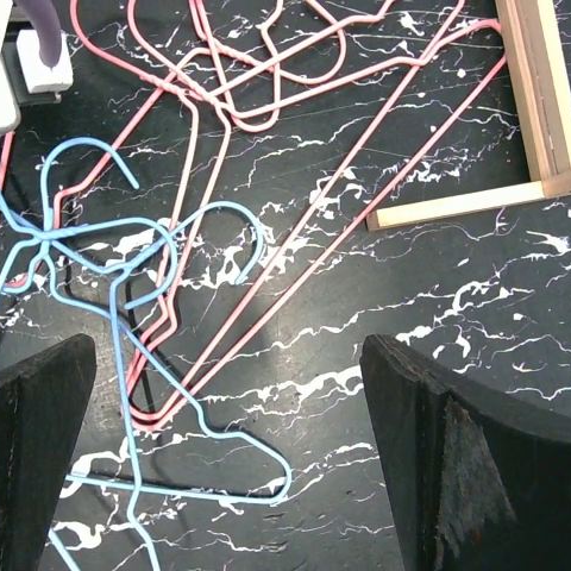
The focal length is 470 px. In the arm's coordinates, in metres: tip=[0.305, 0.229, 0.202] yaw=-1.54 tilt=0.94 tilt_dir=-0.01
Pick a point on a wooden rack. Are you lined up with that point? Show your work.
Wooden rack: at (558, 171)
Where the gripper would land if lowered straight down: (219, 329)
Error right in the picture ≈ 0.234 m
Error up in the picture ≈ 0.110 m
Picture right, in the arm's axes = (cos(yaw), sin(yaw)) = (cos(-1.54), sin(-1.54)) = (0.031, -1.000)
Picture up, in the arm's axes = (-sin(yaw), cos(yaw)) = (1.000, 0.031)
Move = error right · picture right + error up · picture up = 0.234 · (0.031, -1.000) + 0.110 · (1.000, 0.031) = (0.117, -0.231) m
Goal = tip + move = (0.305, 0.229) + (0.117, -0.231) = (0.422, -0.002) m
Length of the move = √(0.117² + (-0.231)²) = 0.259 m
Lined up (within 0.02 m)? 0.259 ≥ 0.02, so no
